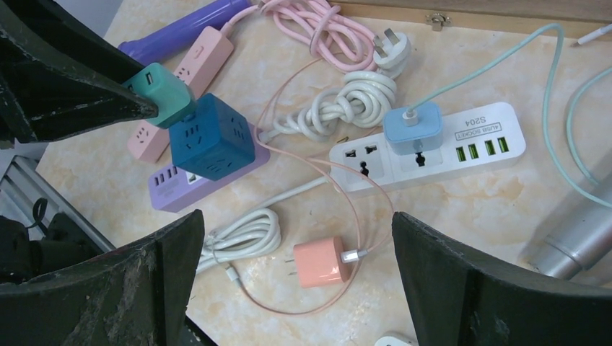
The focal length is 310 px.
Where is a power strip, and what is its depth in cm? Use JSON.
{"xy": [483, 142], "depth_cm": 25.2}
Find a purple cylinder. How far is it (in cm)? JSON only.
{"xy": [149, 50], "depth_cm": 44.7}
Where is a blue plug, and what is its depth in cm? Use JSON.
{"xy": [211, 140], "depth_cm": 28.5}
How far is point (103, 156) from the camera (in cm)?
49.0
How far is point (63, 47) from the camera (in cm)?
20.4
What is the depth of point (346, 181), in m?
0.290
